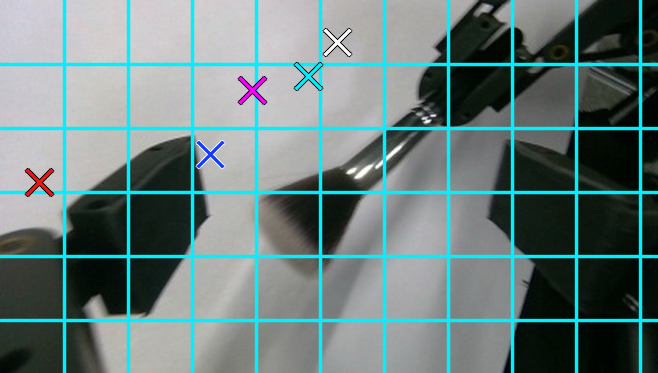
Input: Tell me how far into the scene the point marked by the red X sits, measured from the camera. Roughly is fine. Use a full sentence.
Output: The point marked by the red X lies at roughly 16 cm from the camera.
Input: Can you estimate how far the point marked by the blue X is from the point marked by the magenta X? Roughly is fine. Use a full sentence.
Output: The straight-line distance between the point marked by the magenta X and the point marked by the blue X is 4 cm.
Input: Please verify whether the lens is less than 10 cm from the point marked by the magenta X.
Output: No
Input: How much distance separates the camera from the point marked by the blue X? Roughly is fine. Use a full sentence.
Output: Looking through the camera, the point marked by the blue X is about 17 cm away.
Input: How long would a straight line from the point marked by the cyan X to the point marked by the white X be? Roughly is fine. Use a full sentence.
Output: The estimated distance from the point marked by the white X to the point marked by the cyan X is 3 cm.
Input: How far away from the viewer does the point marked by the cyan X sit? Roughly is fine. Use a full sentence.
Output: The estimated depth of the point marked by the cyan X from the camera is 19 cm.
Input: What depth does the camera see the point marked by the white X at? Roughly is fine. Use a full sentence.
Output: The point marked by the white X sits 20 cm from the camera.
